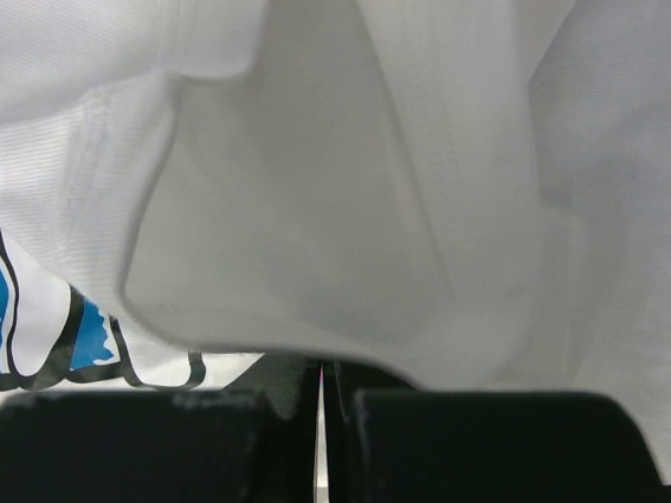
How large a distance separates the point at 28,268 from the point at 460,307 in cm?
14.9

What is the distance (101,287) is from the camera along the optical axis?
5.12 inches

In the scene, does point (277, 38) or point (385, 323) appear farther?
point (385, 323)

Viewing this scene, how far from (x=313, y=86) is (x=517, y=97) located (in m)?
0.049

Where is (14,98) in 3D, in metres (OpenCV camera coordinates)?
(-0.084, -0.040, 0.118)

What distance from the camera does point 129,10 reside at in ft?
0.339

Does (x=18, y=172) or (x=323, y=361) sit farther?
(x=18, y=172)

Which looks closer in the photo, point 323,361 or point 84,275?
point 323,361

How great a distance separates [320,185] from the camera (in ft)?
0.416

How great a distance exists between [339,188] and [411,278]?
0.033 meters

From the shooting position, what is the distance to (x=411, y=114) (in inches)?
4.48

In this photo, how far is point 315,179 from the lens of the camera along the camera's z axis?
126 millimetres

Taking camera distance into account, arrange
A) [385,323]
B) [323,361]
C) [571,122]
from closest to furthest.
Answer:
[323,361] → [571,122] → [385,323]

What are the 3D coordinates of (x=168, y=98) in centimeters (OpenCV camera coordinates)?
(-4.1, -3.7, 11.2)

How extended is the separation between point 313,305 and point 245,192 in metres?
0.038

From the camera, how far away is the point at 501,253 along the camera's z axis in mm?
128

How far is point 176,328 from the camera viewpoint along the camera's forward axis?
0.132 meters

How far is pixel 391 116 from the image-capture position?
0.116m

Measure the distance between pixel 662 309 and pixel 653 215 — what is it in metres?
0.027

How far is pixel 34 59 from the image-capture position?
0.371 feet

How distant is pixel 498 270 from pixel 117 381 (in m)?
0.146

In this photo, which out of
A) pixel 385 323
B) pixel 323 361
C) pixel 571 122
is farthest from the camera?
pixel 385 323

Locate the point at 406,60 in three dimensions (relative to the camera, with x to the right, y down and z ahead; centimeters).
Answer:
(1.6, -4.4, 10.7)
